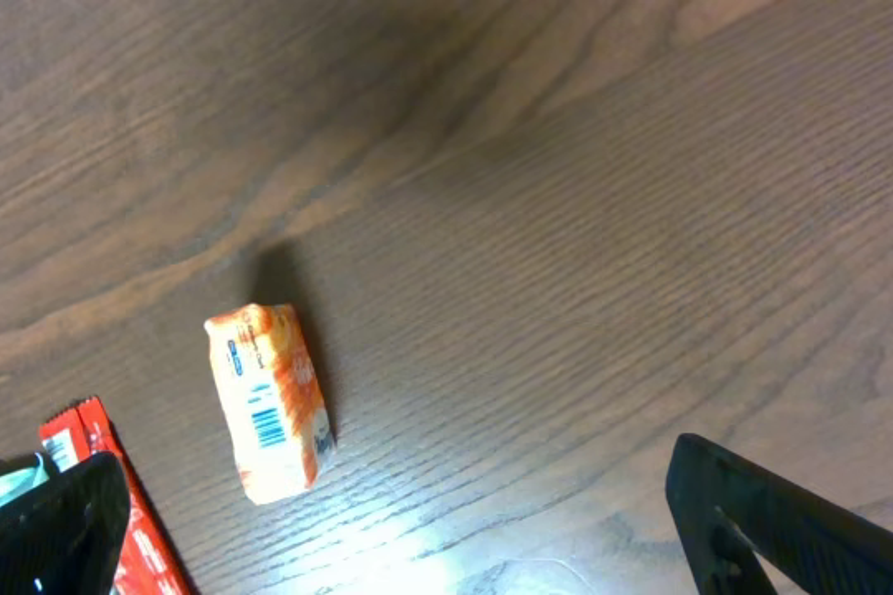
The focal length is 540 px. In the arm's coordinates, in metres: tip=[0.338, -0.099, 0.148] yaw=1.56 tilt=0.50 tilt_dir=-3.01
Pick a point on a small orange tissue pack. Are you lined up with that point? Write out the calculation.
Small orange tissue pack: pixel (270, 395)
Spot straight below the gripper: (414, 391)
Error right in the picture ≈ -0.052 m
Error up in the picture ≈ 0.003 m
Picture right, in the arm's axes = (cos(yaw), sin(yaw)) = (cos(1.56), sin(1.56)) = (0.011, 1.000)
Picture up, in the arm's axes = (-sin(yaw), cos(yaw)) = (-1.000, 0.011)
Move = error right * picture right + error up * picture up = -0.052 * (0.011, 1.000) + 0.003 * (-1.000, 0.011) = (-0.004, -0.052) m
New position = tip + move = (0.338, -0.099) + (-0.004, -0.052) = (0.334, -0.151) m
Distance to move = sqrt((-0.004)^2 + (-0.052)^2) = 0.052 m
Lined up (within 0.02 m)? 0.052 >= 0.02, so no
